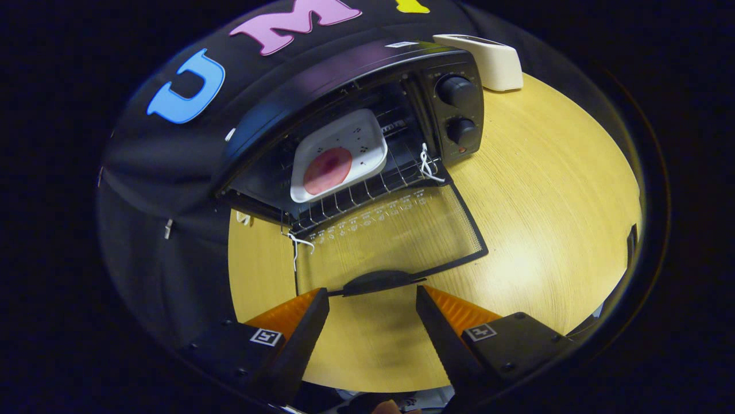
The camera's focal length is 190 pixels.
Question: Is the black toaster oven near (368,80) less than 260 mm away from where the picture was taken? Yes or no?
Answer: yes

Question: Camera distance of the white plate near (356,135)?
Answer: 262 mm

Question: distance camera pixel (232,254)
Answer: 454 mm

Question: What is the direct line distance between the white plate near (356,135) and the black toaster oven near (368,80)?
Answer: 153 mm

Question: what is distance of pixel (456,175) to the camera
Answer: 255 mm

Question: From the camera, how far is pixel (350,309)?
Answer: 255 mm

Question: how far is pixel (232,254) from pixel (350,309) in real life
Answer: 446 mm

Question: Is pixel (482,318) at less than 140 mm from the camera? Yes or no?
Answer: yes

